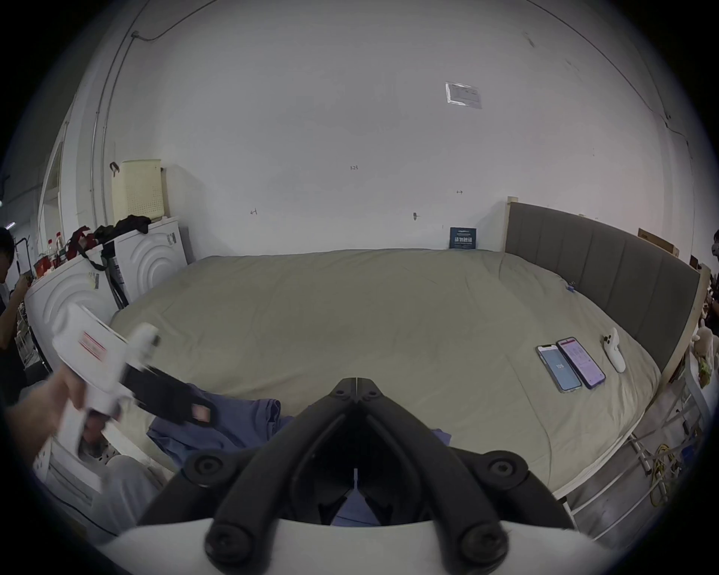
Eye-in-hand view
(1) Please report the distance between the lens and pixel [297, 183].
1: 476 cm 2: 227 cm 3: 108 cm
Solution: 3
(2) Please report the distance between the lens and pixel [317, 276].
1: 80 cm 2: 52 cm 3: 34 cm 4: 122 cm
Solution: 1
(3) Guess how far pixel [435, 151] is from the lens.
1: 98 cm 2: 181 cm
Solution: 1
